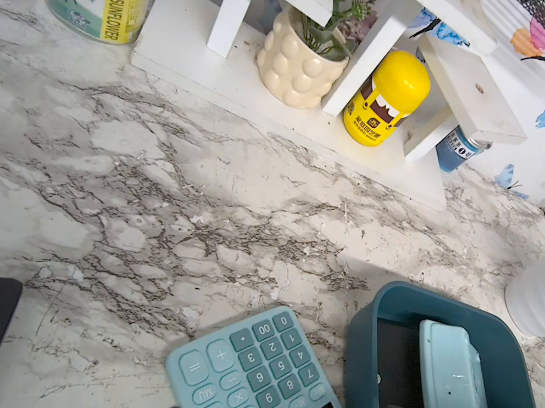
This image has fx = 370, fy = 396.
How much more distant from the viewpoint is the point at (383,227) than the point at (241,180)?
I'd say 6.7 centimetres.
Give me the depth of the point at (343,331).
The point at (343,331) sits about 38.6 centimetres away.
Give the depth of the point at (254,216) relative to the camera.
Estimated at 40.8 centimetres.
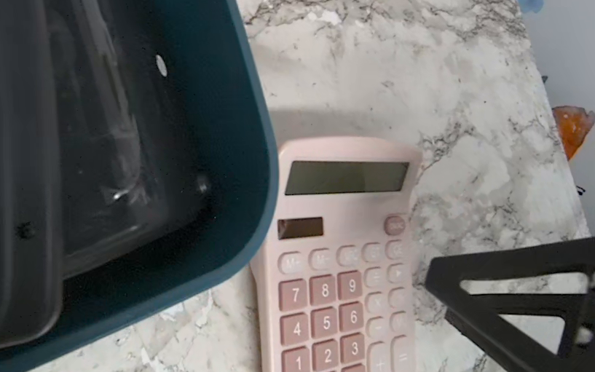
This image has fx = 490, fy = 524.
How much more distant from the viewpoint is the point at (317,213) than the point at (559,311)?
I'd say 7.3 centimetres.
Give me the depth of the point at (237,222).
The point at (237,222) sits about 21.4 centimetres away.
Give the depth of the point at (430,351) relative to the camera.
Estimated at 36.9 centimetres.
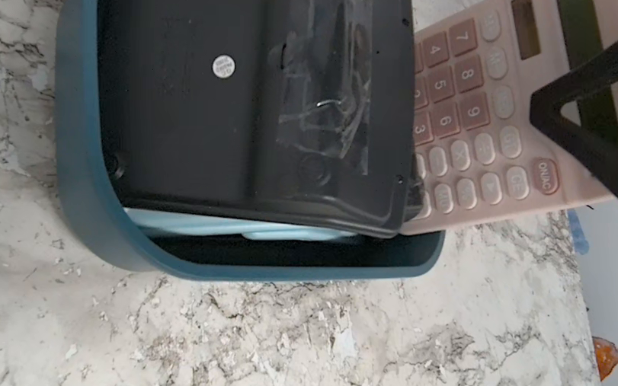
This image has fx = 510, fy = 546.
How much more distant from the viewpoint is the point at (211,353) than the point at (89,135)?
I'd say 9.6 centimetres.
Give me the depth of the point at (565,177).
The point at (565,177) sits about 24.1 centimetres away.
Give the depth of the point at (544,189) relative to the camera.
Estimated at 24.8 centimetres.
